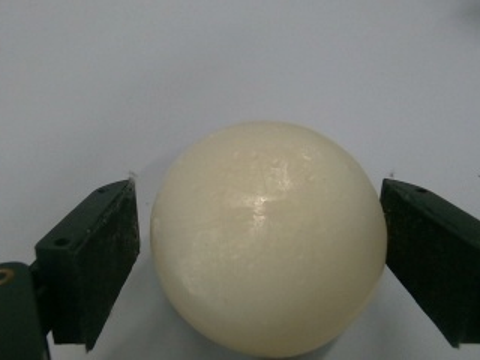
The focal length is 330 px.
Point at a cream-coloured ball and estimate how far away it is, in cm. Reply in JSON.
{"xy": [269, 231], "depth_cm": 8.5}
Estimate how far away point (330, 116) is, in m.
0.14
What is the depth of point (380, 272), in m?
0.09
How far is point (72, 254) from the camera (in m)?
0.06
